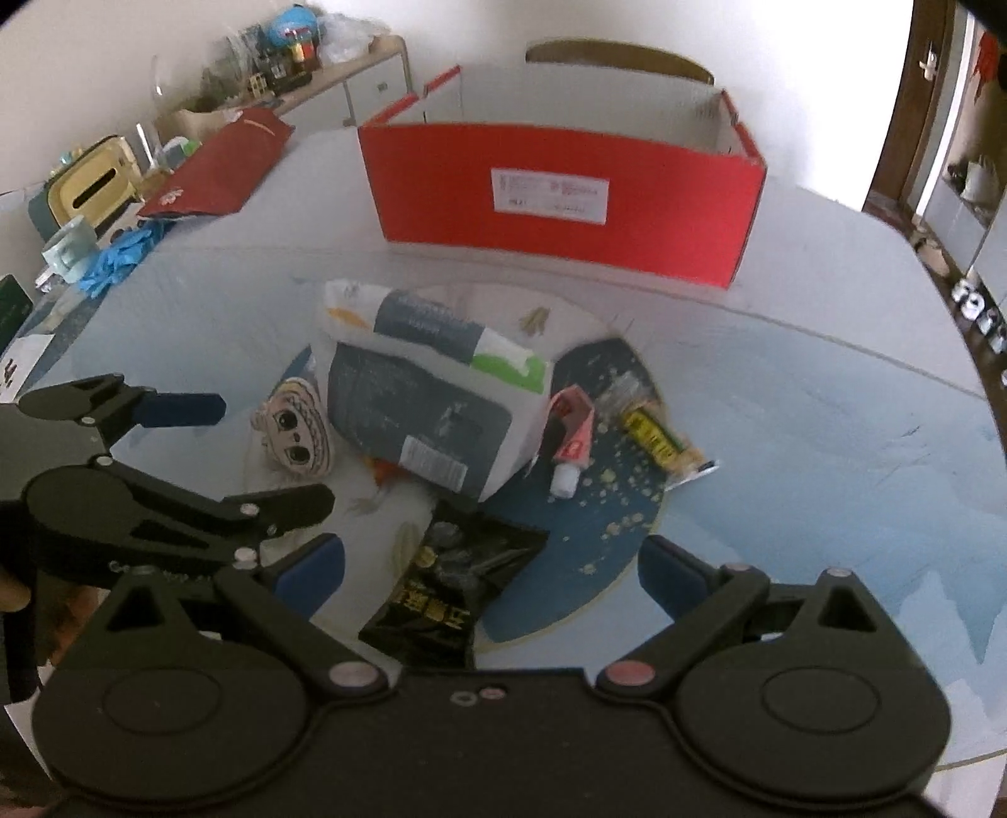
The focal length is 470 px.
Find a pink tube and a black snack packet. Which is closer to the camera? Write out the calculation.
Pink tube: pixel (571, 404), depth: about 22.9 cm
Black snack packet: pixel (466, 560), depth: about 18.3 cm
Compare the depths: 18.3 < 22.9
Answer: black snack packet
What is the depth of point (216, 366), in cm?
30.0
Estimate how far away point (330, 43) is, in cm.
82.9
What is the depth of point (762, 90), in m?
0.77
